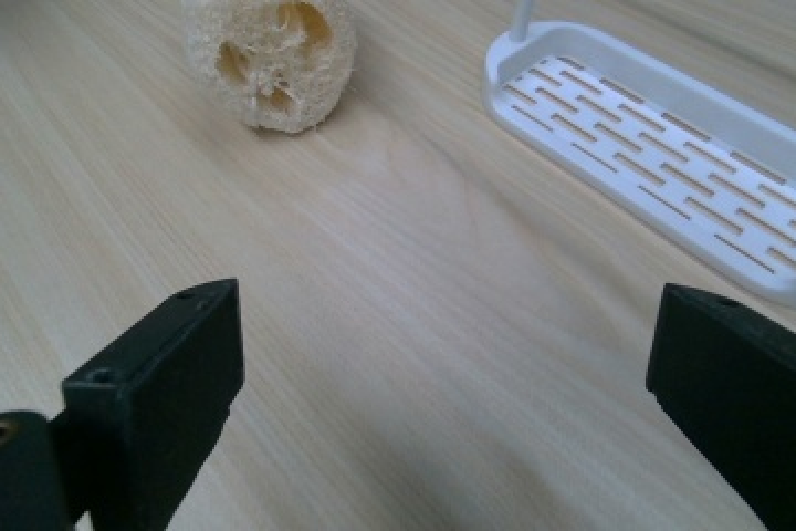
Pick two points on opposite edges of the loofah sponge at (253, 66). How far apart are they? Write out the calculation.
Actual size ≈ 5.8 cm
Endpoints: (193, 66), (350, 66)
Size in the image = 350 - 193 = 157 px
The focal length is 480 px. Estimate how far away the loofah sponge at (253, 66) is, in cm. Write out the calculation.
Depth = focal length × actual size / size in the image = 480 × 5.8 / 157 = 17.7 cm
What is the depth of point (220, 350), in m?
0.080
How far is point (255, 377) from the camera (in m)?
0.149
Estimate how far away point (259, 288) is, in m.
0.165
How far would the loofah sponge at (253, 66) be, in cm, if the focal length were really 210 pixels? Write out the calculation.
Depth = focal length × actual size / size in the image = 210 × 5.8 / 157 = 7.8 cm
